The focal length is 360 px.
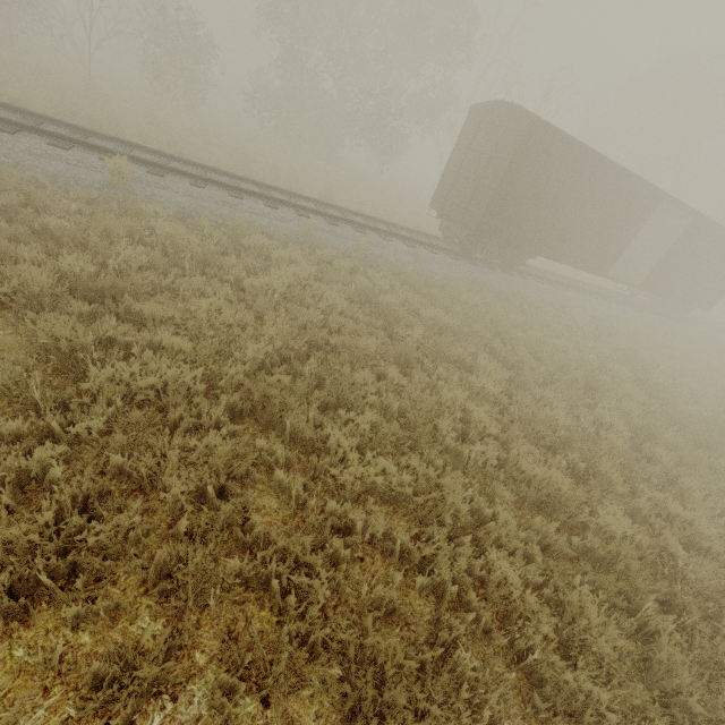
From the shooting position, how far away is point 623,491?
17.4ft

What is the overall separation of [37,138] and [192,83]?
17.6 meters

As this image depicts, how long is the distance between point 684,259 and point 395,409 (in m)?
19.9

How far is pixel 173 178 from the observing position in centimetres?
969

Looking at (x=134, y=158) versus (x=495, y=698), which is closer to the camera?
(x=495, y=698)

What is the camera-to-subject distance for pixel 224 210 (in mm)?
9531

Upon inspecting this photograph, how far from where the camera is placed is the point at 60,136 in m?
8.70

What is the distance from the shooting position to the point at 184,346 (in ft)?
15.9

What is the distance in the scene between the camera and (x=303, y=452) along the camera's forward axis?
181 inches

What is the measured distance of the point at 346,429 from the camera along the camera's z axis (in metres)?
4.52

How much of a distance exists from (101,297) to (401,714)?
5917 mm

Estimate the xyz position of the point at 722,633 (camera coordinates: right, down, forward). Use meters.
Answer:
(3.96, 2.98, 3.99)

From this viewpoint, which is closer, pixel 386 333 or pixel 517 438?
pixel 517 438

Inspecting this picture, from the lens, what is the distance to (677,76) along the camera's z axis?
2834cm

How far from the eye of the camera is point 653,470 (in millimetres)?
6676

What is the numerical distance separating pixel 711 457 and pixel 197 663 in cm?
1040

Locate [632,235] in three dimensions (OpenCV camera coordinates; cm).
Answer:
(1130, -533, 1516)

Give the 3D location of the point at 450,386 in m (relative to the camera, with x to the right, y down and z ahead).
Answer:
(1.57, 0.44, 6.48)

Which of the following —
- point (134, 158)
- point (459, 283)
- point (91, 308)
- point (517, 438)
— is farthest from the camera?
point (459, 283)

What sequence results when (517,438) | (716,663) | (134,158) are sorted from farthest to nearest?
(134,158) → (517,438) → (716,663)

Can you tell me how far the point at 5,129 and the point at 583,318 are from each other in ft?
60.4

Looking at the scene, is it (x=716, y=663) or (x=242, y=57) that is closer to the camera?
(x=716, y=663)

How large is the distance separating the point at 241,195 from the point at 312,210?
2.16 metres
